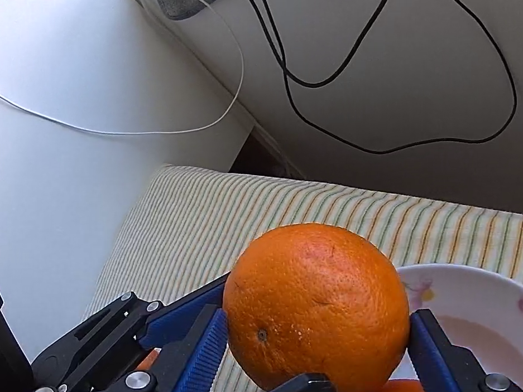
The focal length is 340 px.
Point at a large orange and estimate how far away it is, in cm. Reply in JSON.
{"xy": [312, 299], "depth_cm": 9.7}
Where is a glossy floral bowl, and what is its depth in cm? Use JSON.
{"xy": [514, 332], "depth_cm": 13.2}
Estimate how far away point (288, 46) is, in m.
0.365
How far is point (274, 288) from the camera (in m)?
0.102
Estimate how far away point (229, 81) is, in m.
0.481
